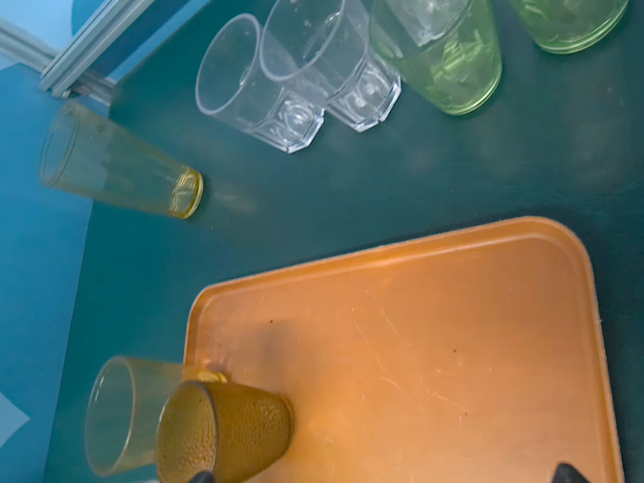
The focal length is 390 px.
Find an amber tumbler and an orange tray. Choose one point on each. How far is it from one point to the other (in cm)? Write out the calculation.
Amber tumbler: pixel (224, 427), depth ≈ 25.2 cm
Orange tray: pixel (429, 346), depth ≈ 26.1 cm
Difference in the image plane ≈ 14.4 cm
Depth difference = 26.1 − 25.2 = 0.9 cm
Total distance = √(difference in the image plane² + depth difference²) = √(14.4² + 0.9²) = 14.4 cm
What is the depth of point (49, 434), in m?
0.60
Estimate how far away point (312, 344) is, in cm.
32.0
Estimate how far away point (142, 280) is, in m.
0.52
